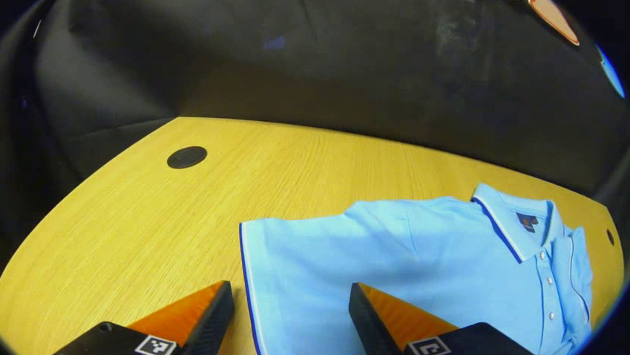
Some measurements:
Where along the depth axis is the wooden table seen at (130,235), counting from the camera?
Approximately 14.3 cm.
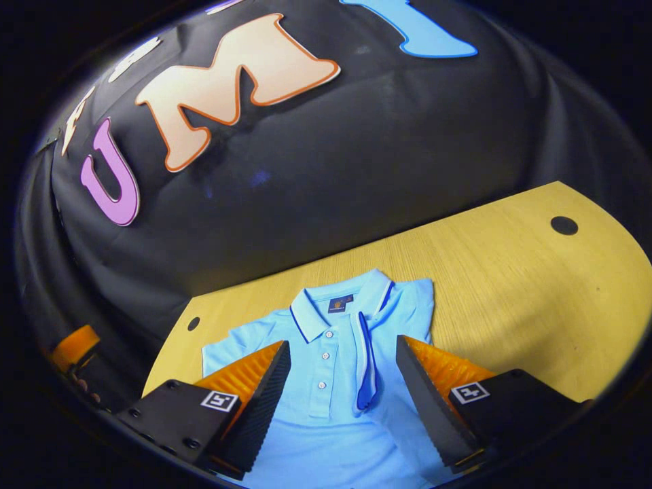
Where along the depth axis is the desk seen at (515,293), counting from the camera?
Approximately 17.5 cm.
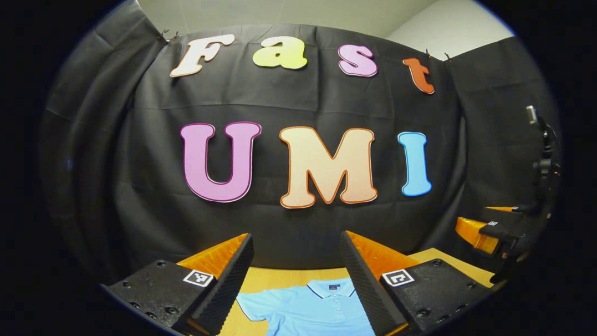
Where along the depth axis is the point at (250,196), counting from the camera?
Approximately 54.2 cm.
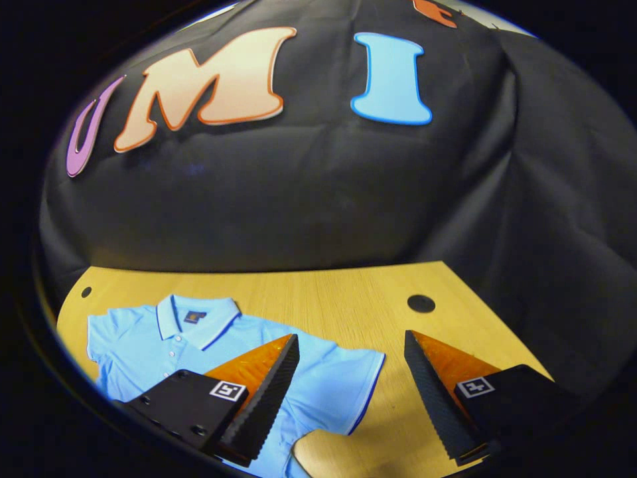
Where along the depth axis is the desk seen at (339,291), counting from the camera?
Approximately 36.6 cm.
